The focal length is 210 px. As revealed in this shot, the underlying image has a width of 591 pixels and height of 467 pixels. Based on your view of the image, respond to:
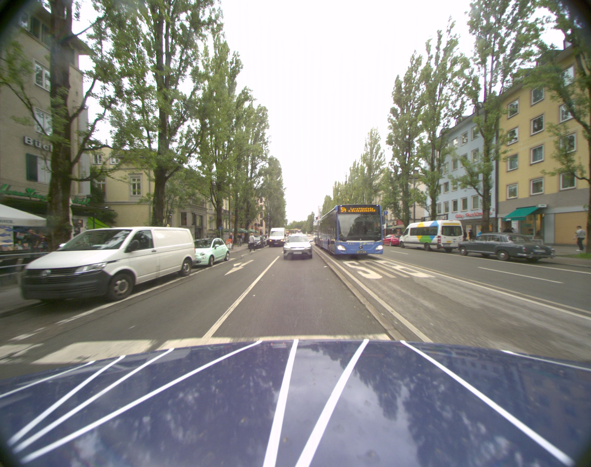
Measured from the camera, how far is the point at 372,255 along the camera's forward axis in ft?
36.1

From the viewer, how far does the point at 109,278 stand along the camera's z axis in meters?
4.95

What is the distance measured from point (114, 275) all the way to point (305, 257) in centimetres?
1074

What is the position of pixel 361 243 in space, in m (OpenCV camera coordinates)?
(3.42, 0.41, 10.90)

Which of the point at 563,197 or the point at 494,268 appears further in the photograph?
the point at 563,197

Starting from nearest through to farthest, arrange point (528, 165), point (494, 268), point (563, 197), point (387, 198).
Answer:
point (494, 268)
point (563, 197)
point (528, 165)
point (387, 198)

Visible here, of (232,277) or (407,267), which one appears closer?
(232,277)

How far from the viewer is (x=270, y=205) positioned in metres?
66.3

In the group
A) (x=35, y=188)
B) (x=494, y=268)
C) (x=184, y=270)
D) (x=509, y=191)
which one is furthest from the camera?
(x=509, y=191)

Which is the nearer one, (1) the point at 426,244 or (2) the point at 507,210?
(1) the point at 426,244

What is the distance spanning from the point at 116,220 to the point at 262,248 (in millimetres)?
17665

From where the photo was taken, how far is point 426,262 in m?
11.4

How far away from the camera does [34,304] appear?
4314 mm

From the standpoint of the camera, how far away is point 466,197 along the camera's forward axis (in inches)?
1091

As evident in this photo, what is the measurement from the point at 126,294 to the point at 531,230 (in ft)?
107

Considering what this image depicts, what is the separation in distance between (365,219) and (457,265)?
4.92m

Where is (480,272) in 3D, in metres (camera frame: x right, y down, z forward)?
(7.52, 1.49, 8.49)

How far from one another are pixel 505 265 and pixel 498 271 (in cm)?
266

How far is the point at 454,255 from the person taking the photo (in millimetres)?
14942

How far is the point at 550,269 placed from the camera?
9590mm

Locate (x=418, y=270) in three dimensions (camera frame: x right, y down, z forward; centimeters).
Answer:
(484, 137, 828)

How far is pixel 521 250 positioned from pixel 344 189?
65.4 metres

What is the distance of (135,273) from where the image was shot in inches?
225
